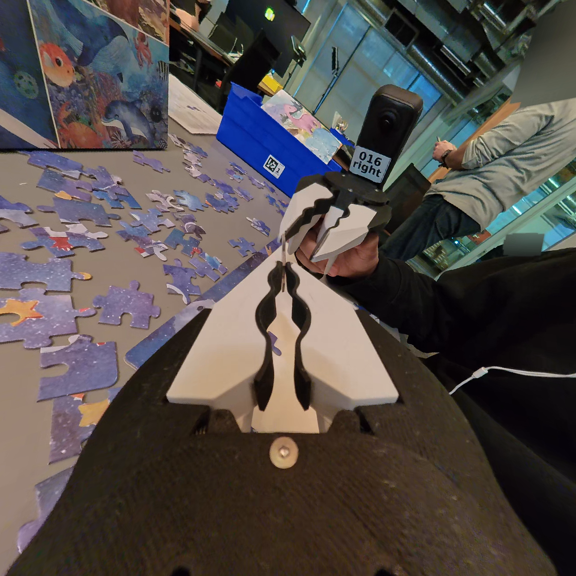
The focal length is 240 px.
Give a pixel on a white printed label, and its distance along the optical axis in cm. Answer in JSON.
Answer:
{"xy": [369, 164], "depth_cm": 25.7}

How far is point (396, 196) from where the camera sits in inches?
83.98

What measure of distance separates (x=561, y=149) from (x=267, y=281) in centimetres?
155.3

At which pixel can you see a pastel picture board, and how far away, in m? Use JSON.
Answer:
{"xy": [304, 127], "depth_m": 0.645}

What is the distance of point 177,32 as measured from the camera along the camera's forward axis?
192.3 centimetres

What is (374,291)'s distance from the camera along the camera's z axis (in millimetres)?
368

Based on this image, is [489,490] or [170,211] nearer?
[489,490]

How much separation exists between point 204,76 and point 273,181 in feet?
7.650

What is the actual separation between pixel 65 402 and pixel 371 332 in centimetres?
14.4

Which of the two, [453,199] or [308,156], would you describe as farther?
[453,199]

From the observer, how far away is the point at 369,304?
390 millimetres

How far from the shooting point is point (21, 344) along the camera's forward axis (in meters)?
0.120

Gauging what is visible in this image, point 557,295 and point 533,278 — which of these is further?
point 533,278

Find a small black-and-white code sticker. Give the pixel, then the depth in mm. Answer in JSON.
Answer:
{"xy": [273, 166], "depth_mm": 520}

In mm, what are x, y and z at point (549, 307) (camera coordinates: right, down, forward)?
(287, 21, 266)

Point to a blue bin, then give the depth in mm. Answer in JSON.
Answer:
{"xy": [258, 140], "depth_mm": 497}

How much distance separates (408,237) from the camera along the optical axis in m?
1.383

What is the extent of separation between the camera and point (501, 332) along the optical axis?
30.3cm

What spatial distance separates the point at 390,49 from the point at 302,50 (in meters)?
2.775

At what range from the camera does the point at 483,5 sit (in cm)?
274.0

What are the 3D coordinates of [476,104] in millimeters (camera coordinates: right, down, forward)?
(2834, -2753, 3626)
